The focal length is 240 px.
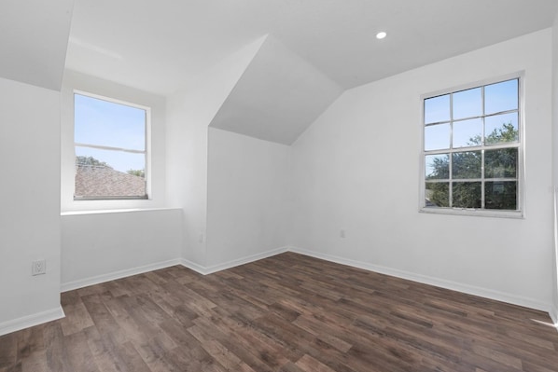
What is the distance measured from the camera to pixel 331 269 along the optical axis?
3411 mm

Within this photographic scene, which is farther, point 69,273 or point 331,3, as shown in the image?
point 69,273

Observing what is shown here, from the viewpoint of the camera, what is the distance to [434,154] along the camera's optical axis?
2993mm

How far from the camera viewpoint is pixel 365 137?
3.52m

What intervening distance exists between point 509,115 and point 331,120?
214 centimetres

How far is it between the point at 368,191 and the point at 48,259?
3575 millimetres

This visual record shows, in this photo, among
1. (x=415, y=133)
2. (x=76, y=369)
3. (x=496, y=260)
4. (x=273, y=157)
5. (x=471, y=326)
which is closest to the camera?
(x=76, y=369)

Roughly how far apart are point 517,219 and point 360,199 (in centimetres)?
166

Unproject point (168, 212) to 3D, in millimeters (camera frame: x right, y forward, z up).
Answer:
(-1626, 3581, -387)

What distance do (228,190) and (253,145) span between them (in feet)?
2.89

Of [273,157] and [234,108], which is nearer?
[234,108]

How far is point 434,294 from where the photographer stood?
2.61 meters

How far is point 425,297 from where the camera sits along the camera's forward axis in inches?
99.2

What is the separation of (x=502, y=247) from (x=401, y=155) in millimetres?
1440

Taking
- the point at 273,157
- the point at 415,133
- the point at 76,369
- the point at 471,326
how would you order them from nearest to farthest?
the point at 76,369 → the point at 471,326 → the point at 415,133 → the point at 273,157

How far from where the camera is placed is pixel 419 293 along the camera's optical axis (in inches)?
104

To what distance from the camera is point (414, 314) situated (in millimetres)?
2177

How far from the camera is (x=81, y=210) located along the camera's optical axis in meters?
3.28

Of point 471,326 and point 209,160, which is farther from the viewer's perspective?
point 209,160

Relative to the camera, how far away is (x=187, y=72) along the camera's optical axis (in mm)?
3306

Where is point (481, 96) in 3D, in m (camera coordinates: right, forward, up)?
(2.28, 2.70, 1.01)

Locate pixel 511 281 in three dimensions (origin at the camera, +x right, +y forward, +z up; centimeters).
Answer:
(236, 241, -97)

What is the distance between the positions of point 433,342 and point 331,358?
0.82 meters
